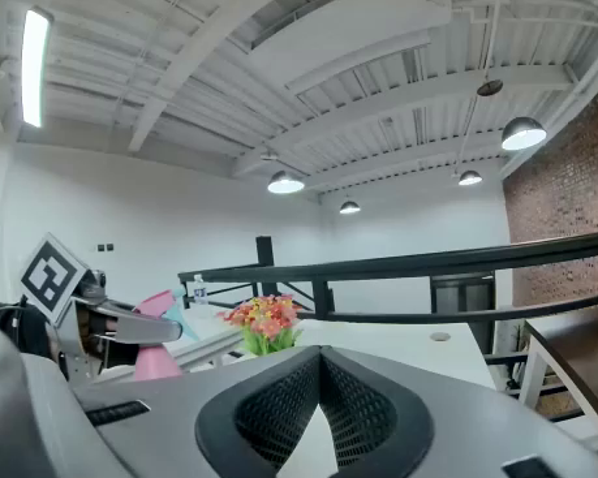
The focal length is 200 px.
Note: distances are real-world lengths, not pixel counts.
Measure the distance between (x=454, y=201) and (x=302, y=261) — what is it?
4.108m

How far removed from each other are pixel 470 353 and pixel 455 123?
404.2cm

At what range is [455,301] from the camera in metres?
4.102

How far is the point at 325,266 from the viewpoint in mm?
807

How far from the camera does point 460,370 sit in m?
0.272

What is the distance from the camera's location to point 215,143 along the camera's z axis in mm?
3048

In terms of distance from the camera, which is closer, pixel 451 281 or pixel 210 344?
pixel 210 344

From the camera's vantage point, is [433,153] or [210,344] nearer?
[210,344]

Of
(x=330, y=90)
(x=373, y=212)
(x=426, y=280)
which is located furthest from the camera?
(x=373, y=212)

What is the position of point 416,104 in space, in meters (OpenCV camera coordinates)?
(1.392, -1.684, 1.907)

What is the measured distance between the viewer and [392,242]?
483.7 centimetres

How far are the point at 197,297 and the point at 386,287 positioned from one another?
433.9 cm

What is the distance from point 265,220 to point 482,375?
4010 mm

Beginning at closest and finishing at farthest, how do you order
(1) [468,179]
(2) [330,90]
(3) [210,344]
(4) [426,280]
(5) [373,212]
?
(3) [210,344], (2) [330,90], (1) [468,179], (4) [426,280], (5) [373,212]

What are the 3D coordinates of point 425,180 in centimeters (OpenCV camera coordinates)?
(322.7, -155.9, 437.2)

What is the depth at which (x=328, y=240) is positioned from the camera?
230.32 inches

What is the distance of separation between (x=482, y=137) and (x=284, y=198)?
4.506 metres

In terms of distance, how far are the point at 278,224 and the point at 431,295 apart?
427.1cm

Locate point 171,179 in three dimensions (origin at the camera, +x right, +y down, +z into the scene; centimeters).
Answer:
(-192.2, -89.6, 268.9)

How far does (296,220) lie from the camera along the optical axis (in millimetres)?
4835

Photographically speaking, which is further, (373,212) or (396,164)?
(373,212)

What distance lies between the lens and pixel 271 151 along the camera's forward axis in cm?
259.7

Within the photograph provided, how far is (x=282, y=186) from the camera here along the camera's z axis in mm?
2727
